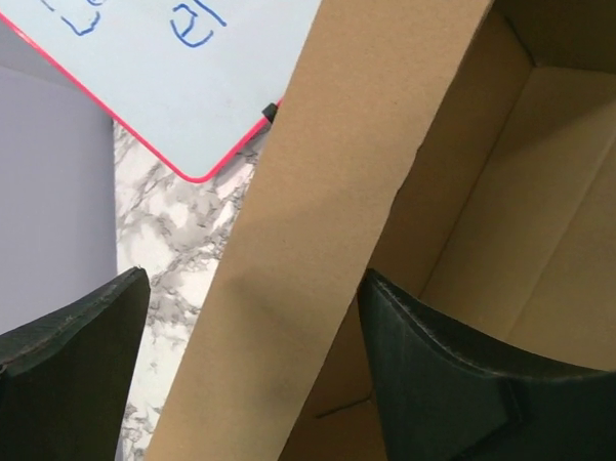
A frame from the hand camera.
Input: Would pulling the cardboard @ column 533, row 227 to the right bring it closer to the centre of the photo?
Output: No
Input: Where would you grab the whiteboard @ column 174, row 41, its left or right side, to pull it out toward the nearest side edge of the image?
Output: Left
